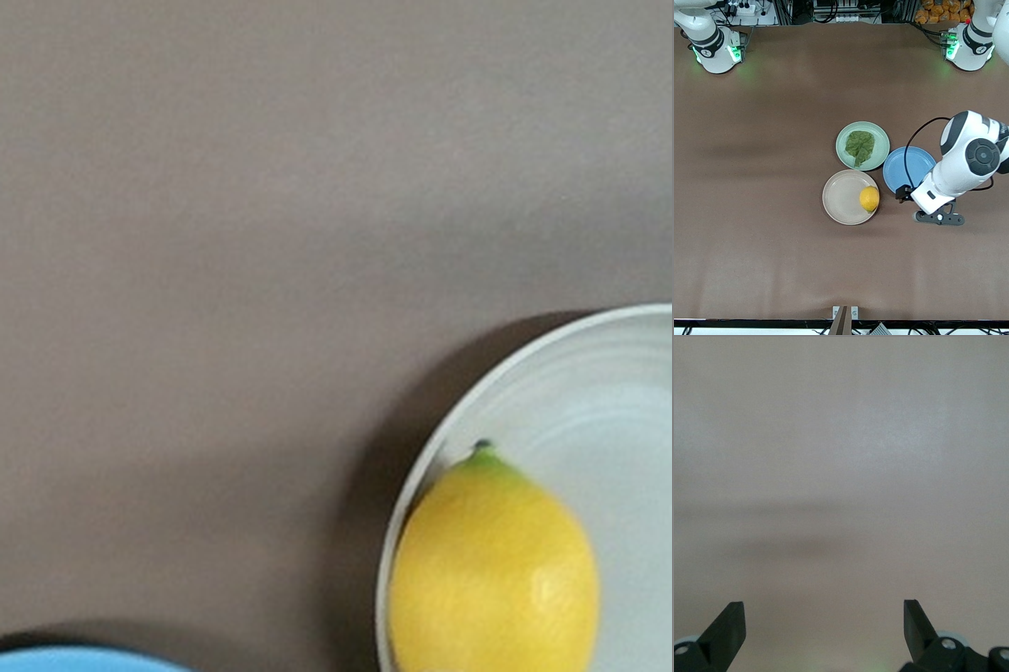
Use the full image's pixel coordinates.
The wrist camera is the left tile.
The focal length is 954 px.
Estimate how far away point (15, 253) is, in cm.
30.7
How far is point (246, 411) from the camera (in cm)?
32.3
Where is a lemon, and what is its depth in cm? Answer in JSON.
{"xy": [496, 587], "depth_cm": 28.0}
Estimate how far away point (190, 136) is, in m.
0.31
